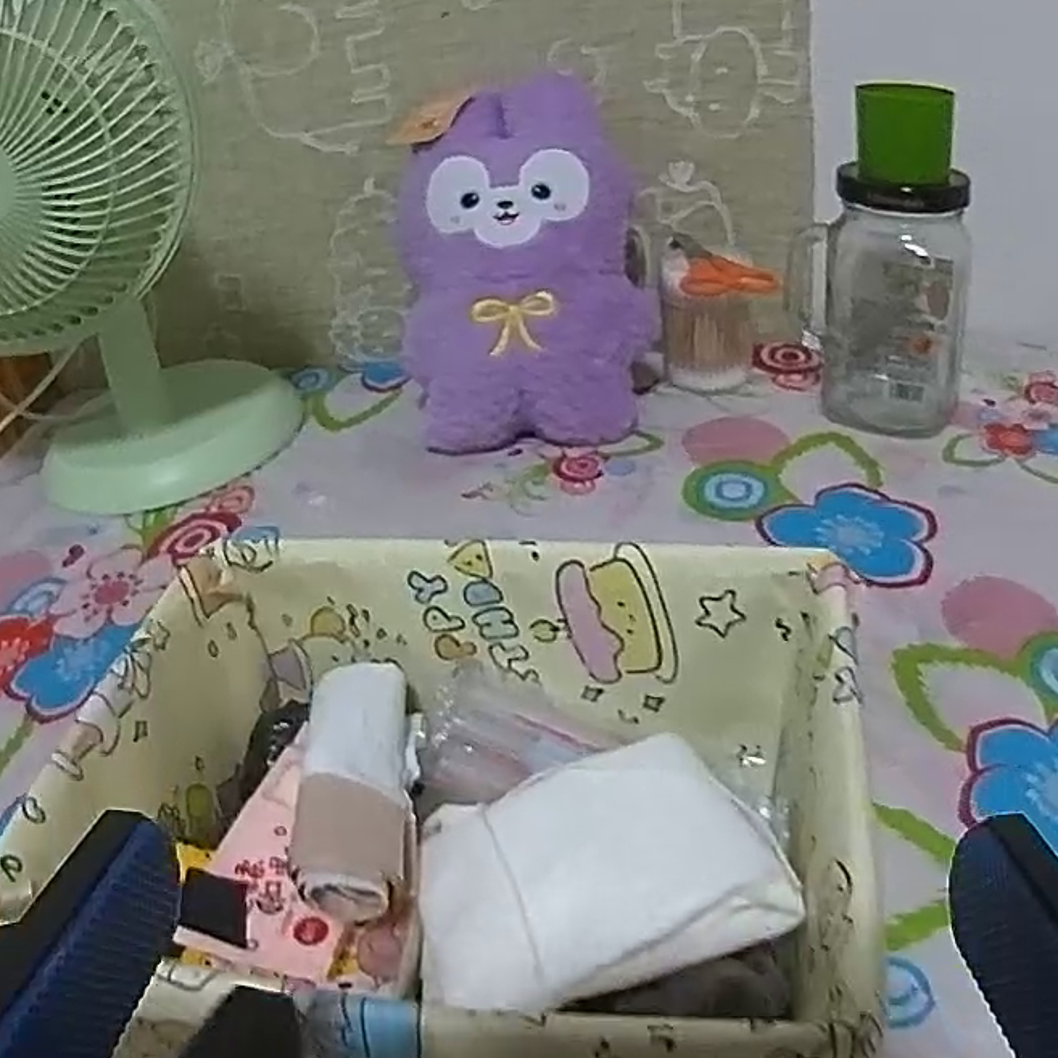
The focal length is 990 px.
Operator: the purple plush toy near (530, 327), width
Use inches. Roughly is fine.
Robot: About 5 in, judging by the image.
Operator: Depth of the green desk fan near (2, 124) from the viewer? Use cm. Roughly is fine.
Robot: Roughly 37 cm.
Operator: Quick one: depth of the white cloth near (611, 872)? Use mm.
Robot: Estimated at 215 mm.
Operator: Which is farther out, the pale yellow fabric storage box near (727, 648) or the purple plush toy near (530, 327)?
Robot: The purple plush toy, I'd say.
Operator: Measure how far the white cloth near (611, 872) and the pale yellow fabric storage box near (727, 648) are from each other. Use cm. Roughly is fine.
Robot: roughly 9 cm
